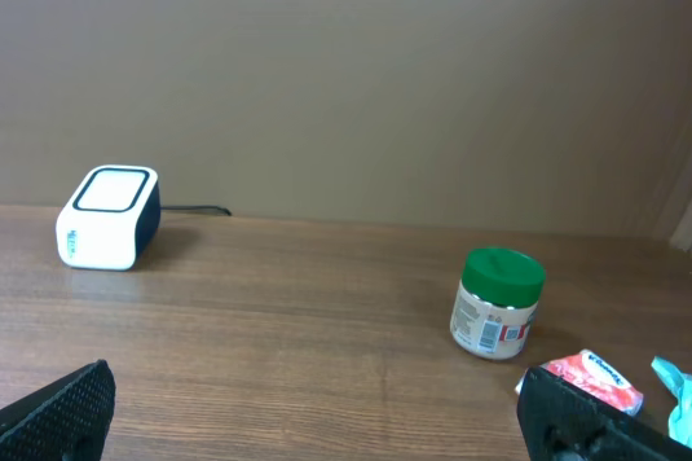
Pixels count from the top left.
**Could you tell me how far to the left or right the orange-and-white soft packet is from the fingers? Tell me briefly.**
It's 210 millimeters to the right.

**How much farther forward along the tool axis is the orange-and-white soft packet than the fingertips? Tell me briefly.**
Around 184 millimeters to go.

